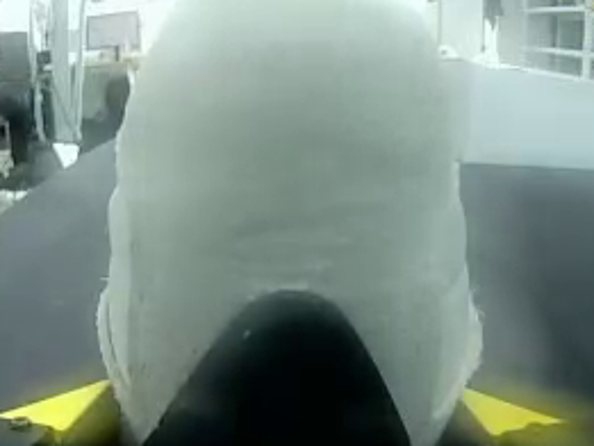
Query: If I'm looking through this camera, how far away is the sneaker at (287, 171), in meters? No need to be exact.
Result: 0.07 meters
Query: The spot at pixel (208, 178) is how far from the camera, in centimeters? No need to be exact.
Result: 7 centimeters
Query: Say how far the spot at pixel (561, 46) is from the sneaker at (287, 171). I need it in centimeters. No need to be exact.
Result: 521 centimeters
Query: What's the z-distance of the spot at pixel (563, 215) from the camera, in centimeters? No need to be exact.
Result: 32 centimeters
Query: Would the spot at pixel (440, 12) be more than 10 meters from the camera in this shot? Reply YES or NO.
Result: NO
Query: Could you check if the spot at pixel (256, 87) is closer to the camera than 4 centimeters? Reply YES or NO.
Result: NO
